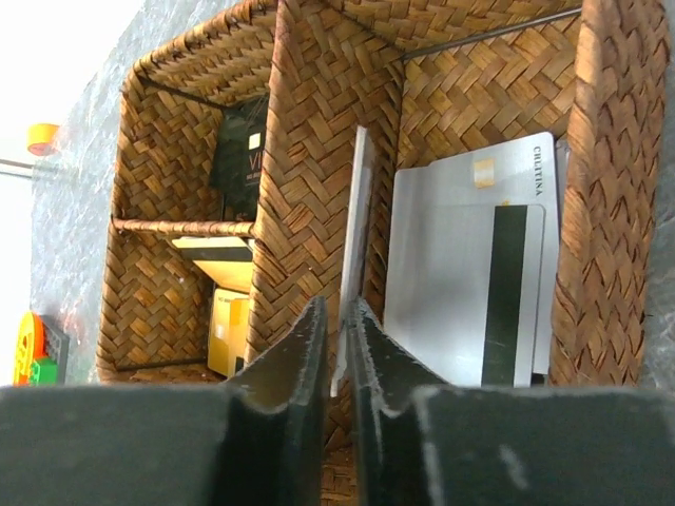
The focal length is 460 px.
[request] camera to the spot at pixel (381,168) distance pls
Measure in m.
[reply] 0.206 metres
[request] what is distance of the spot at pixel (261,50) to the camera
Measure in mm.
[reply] 231 millimetres
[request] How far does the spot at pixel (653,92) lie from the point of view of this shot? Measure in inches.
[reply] 5.4 inches
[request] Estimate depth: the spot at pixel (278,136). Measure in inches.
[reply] 6.7 inches
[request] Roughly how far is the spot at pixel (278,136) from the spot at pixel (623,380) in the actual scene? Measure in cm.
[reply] 14.0 centimetres
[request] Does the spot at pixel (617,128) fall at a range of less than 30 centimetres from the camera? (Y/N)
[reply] Y
